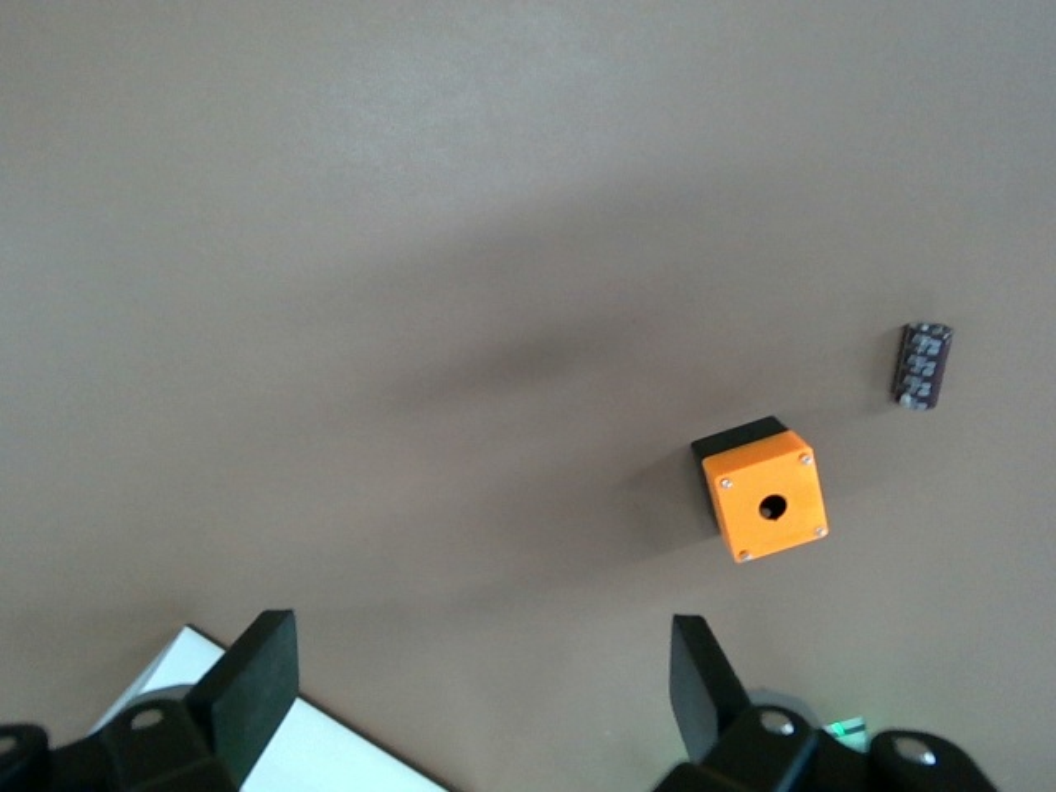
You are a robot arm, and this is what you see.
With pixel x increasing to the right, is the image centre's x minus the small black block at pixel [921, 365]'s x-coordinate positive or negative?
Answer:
negative
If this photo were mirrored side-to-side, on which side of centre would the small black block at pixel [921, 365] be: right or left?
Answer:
left
